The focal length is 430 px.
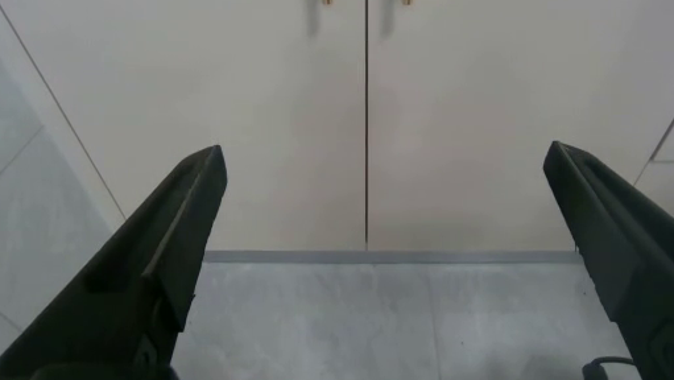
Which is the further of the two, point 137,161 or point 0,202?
point 137,161

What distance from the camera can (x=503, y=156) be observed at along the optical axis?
22.76 inches

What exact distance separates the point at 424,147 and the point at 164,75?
330 mm

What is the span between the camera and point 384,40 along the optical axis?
18.21 inches

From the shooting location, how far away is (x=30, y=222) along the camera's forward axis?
0.549 metres

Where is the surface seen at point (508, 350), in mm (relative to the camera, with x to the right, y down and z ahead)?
(285, 265, 708)

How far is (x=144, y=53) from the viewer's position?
479mm

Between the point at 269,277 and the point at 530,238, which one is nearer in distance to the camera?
the point at 530,238

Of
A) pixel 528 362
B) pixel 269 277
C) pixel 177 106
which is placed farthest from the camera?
pixel 269 277

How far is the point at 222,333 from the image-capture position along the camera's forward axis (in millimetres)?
763

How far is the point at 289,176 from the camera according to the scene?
24.07 inches

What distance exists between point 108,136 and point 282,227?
27.6cm

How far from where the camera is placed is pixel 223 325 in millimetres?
771

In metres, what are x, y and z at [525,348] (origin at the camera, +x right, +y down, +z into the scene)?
(0.314, 0.264, 0.708)

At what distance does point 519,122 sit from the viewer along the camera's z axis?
53.7 cm

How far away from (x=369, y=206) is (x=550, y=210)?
0.930 ft

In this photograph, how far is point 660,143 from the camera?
0.558 metres

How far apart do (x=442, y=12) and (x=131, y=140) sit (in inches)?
16.35

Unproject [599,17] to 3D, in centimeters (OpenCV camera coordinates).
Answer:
(27.8, -18.3, 43.6)

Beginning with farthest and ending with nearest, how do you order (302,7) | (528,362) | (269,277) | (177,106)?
(269,277) > (528,362) > (177,106) > (302,7)

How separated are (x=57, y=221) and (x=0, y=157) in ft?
0.405

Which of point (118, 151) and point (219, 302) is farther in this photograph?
point (219, 302)

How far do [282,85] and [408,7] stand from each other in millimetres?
166
